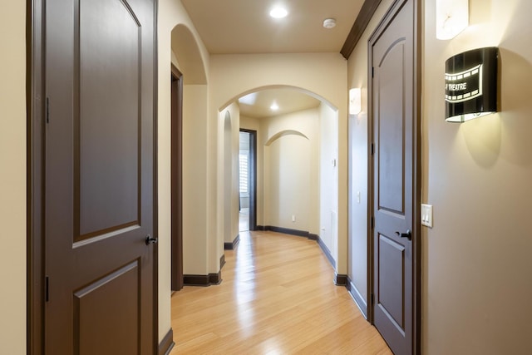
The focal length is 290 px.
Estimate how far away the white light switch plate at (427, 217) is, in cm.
164.6
